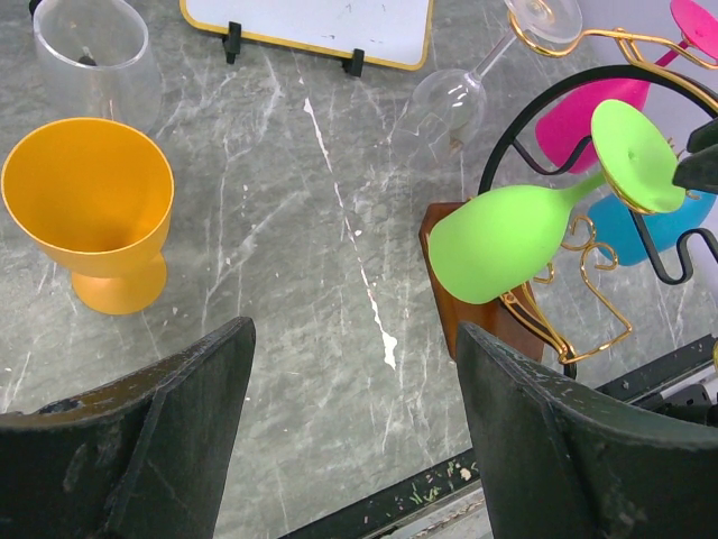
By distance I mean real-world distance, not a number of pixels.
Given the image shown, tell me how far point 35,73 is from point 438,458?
1.760ft

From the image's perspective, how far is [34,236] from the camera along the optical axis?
236 mm

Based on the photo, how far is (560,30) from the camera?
289 mm

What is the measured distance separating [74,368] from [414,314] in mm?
319

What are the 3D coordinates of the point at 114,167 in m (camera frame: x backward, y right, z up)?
(-0.280, -0.156, 0.067)

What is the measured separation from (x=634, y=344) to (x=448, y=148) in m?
0.419

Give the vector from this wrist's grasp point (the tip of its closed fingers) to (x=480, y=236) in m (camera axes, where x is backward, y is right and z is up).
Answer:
(-0.177, 0.090, 0.046)

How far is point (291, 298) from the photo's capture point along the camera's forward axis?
0.434 meters

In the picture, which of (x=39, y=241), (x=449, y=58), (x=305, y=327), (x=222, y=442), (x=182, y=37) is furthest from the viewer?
(x=449, y=58)

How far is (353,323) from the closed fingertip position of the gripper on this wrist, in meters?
0.304

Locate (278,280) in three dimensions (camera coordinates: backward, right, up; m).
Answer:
(-0.435, -0.078, -0.008)

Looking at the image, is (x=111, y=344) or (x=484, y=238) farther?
(x=111, y=344)

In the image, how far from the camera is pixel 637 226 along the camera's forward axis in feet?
1.156

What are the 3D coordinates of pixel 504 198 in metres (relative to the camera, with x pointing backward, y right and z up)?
(-0.319, 0.107, 0.054)

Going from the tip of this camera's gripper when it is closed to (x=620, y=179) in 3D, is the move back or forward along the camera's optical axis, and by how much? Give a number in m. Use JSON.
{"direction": "forward", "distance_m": 0.087}

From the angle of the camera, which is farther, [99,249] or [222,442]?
[99,249]

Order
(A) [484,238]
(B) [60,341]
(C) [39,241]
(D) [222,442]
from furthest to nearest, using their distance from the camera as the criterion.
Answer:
1. (B) [60,341]
2. (A) [484,238]
3. (C) [39,241]
4. (D) [222,442]

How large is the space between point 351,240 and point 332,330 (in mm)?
103

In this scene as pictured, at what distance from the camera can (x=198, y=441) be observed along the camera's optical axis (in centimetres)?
9.6

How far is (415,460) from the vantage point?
0.432 m

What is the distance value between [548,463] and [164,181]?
265 mm

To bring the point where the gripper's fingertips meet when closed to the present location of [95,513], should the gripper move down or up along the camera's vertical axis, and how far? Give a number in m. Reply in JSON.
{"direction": "down", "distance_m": 0.017}

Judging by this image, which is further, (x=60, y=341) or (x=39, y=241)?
(x=60, y=341)

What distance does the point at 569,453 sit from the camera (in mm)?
63

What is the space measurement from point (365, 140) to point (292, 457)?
1.178 feet

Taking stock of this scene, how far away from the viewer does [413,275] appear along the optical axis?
0.496m

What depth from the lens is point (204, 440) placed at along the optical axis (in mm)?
101
